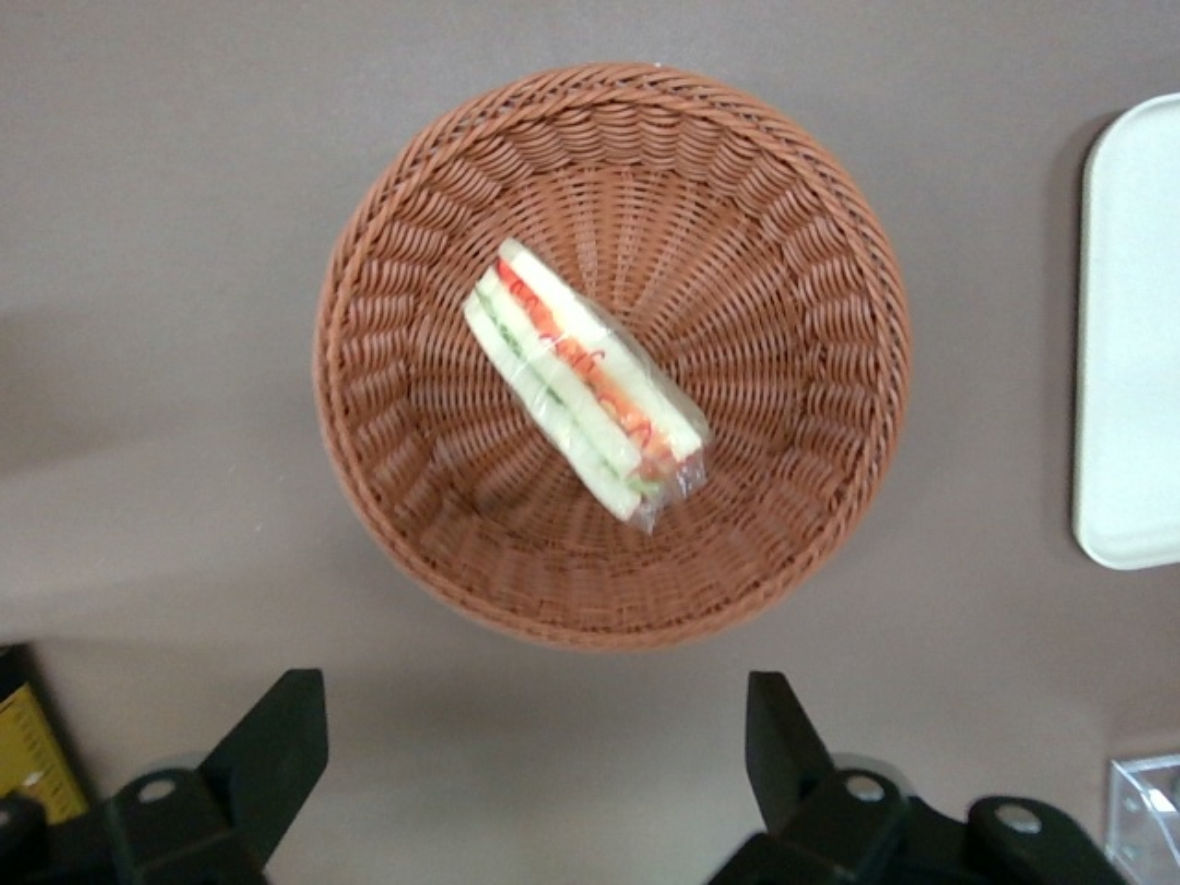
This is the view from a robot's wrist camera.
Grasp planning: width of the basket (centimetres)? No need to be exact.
About 29 centimeters.
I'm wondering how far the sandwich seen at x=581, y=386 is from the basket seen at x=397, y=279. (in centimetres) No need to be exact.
About 12 centimeters.
